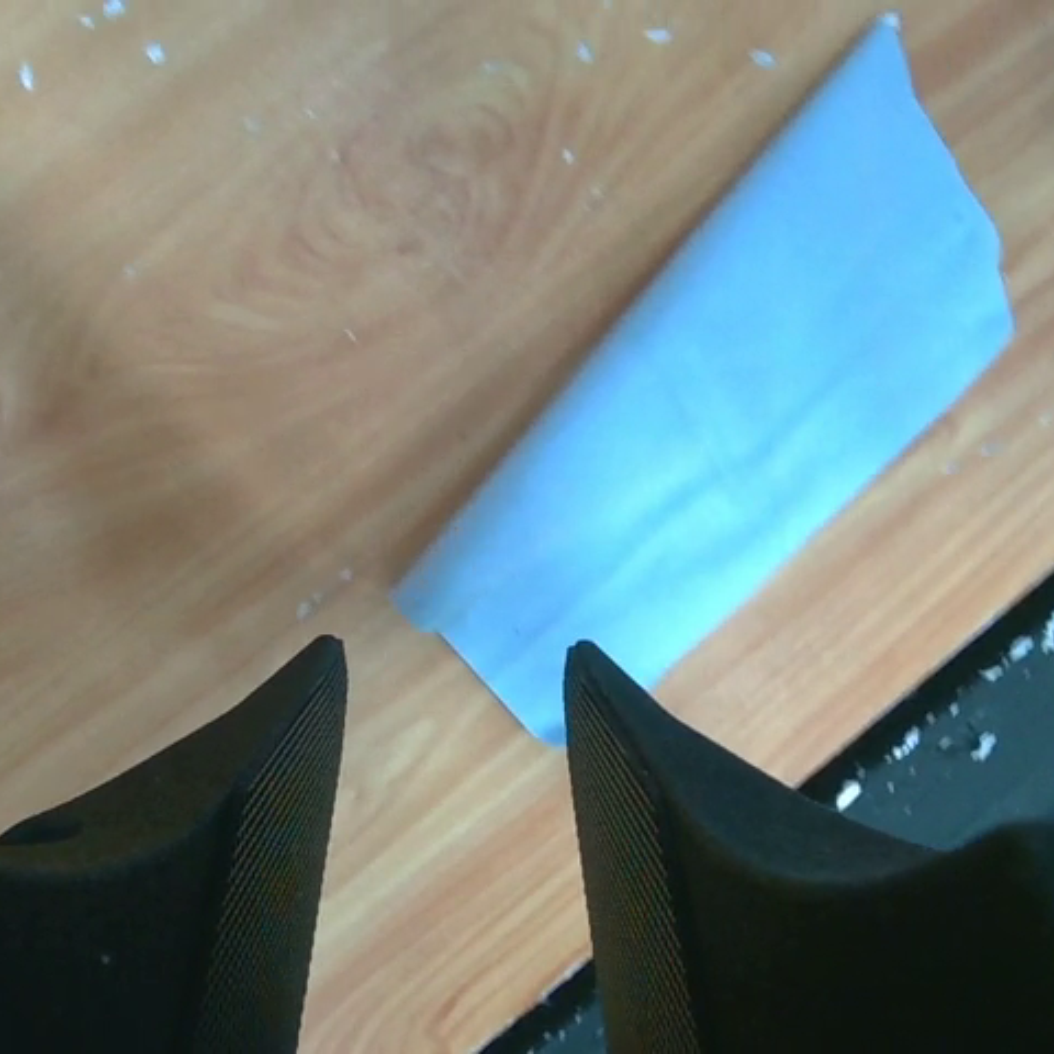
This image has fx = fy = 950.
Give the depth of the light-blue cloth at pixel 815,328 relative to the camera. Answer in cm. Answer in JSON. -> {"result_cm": 18.7}
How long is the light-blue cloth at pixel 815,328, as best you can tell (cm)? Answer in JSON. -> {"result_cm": 13.8}
